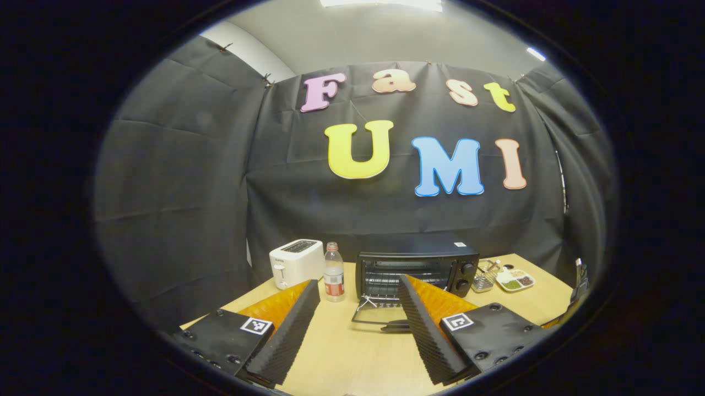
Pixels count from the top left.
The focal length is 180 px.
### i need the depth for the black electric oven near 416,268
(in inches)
24.6 in.

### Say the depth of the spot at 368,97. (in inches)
33.5 in.

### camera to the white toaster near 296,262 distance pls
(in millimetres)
517 mm.

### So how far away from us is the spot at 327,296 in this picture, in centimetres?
49.6 cm.

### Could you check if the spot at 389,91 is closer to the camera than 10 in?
No.

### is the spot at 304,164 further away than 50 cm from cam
Yes.

